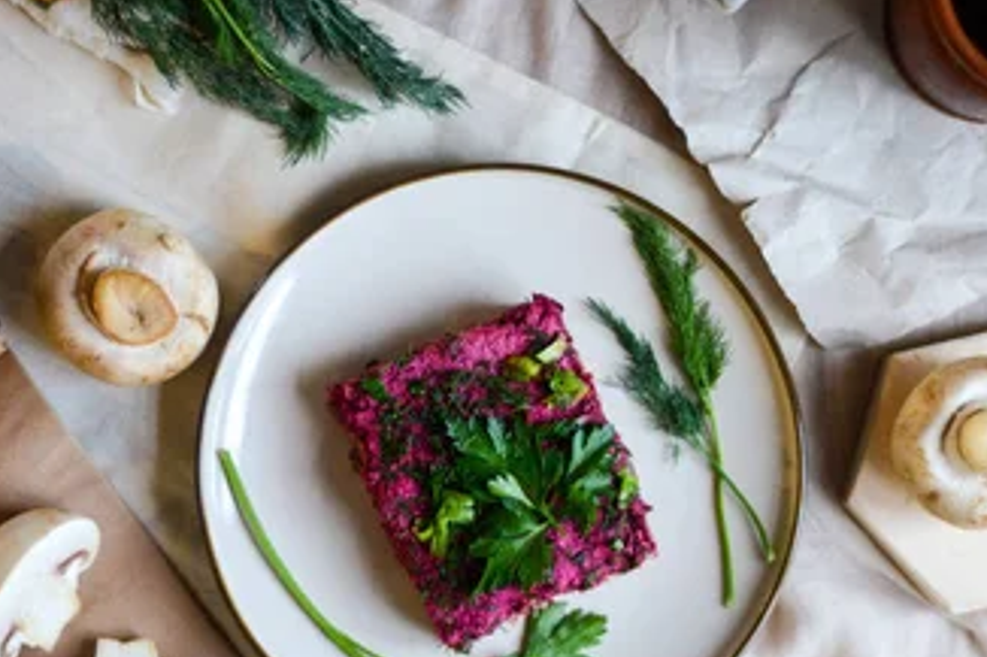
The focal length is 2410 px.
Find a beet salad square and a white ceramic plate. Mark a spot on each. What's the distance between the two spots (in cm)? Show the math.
Beet salad square: at (495, 470), depth: about 78.5 cm
White ceramic plate: at (422, 301), depth: about 82.2 cm
Gap in the image plane: about 6.1 cm
Depth gap = 82.2 - 78.5 = 3.7 cm
Distance = sqrt(gap in the image plane^2 + depth gap^2) = sqrt(6.1^2 + 3.7^2) = 7.1 cm
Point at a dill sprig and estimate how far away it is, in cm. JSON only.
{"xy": [691, 364], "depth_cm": 82.0}
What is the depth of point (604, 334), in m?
0.827
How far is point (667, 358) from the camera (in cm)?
82.8
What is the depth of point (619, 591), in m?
0.821
